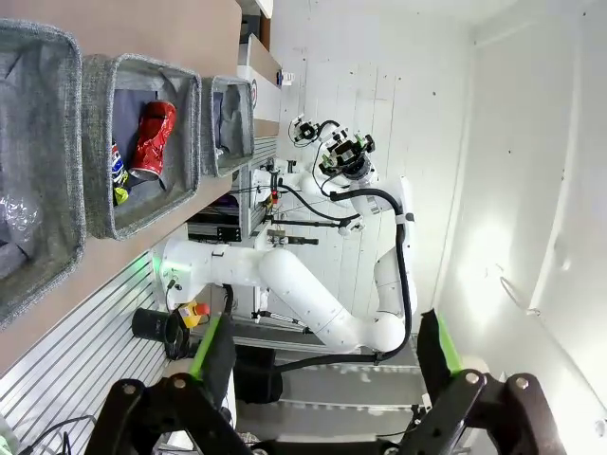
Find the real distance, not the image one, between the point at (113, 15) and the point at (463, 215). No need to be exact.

371 centimetres

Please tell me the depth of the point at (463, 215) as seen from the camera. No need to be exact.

349 centimetres

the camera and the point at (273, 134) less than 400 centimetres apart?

Yes

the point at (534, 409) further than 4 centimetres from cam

Yes

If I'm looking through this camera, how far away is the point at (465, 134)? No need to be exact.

342 centimetres

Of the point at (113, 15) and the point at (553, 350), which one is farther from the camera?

The point at (553, 350)

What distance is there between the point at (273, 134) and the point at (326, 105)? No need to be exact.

106 centimetres

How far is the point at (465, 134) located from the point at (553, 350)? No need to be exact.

250 centimetres

